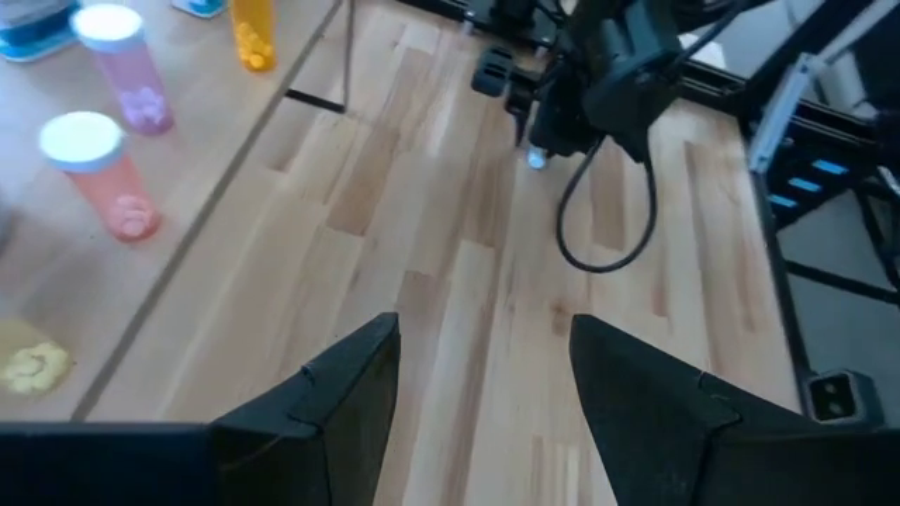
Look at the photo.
**how far do I still have to push forward to be even with the white lid at 79,139
Reply in plain English.**
It's 0.083 m.

**Sideways and up-down adjustment to point the claw at the small orange bottle at 248,33? Reply in plain English.**
Just 0.136 m to the left and 0.090 m up.

**To grab the white lid at 79,139, do I steer left or right? Reply in plain English.**
Looks like left.

**For a student exercise: find the displacement, in the gripper frame, from the fingertips to the blue-lidded jar at 35,33. Reply in plain English.**
You'd move 0.241 m to the left, 0.086 m up and 0.179 m forward.

